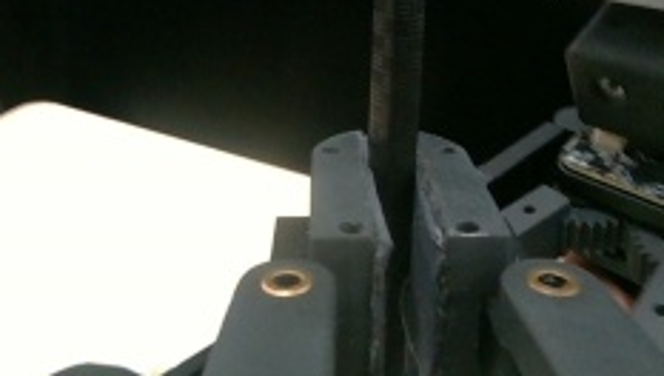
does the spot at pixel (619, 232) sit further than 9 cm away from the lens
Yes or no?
yes
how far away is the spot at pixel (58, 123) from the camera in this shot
Roughly 0.599 m.
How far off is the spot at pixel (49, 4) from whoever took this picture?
1.374 m from the camera.
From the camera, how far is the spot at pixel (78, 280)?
It's about 0.423 m away.
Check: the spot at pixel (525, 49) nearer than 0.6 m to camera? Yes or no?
no
